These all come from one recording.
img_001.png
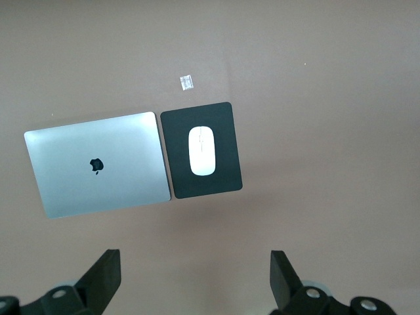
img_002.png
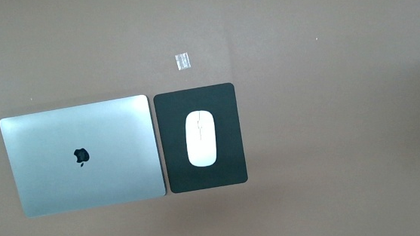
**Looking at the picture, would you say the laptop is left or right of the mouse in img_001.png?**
left

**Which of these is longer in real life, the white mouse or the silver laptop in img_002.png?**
the silver laptop

